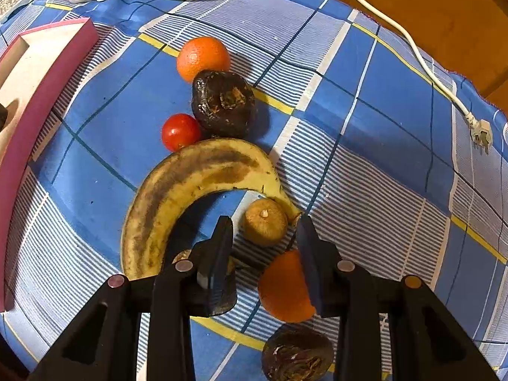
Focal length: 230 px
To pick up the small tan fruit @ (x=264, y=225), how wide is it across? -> I'd say 27 mm.
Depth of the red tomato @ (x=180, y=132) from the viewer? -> It's 133 mm away.
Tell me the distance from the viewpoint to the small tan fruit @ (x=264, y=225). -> 126 mm from the camera.
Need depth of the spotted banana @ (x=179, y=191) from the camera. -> 117 mm or so.
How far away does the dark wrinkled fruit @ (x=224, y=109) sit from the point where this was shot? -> It's roughly 136 mm from the lens.
